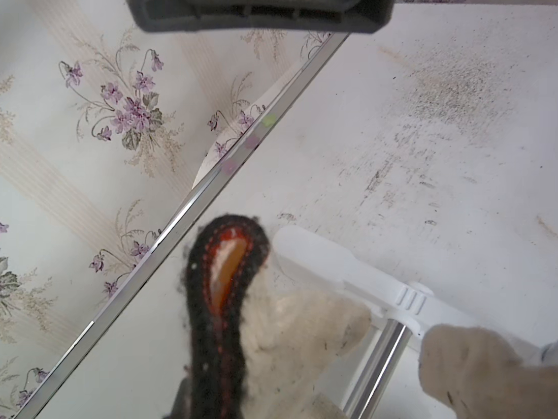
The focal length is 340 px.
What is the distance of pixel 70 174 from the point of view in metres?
0.325

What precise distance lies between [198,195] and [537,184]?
33.6 centimetres

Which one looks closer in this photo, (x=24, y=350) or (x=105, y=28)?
(x=105, y=28)

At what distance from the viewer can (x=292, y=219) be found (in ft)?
1.243

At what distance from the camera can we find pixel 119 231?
1.285ft

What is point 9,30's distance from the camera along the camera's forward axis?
246mm

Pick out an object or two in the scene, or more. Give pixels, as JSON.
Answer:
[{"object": "dirty beige knitted glove", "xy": [302, 338]}]

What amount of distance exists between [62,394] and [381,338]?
1.063ft

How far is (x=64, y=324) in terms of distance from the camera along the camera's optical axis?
36.5 cm

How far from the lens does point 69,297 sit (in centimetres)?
36.1

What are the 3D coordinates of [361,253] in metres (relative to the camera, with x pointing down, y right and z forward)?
(0.037, 0.071, 0.339)

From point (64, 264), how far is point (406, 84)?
44.5 centimetres

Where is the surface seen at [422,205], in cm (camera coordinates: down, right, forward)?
(-0.4, 12.7, 35.0)

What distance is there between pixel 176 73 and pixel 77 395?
352 millimetres

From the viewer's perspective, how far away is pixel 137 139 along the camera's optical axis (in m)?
0.376

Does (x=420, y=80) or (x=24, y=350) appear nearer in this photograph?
(x=24, y=350)

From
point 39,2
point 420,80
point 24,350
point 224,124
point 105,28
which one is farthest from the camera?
point 224,124

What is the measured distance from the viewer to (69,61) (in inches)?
11.50
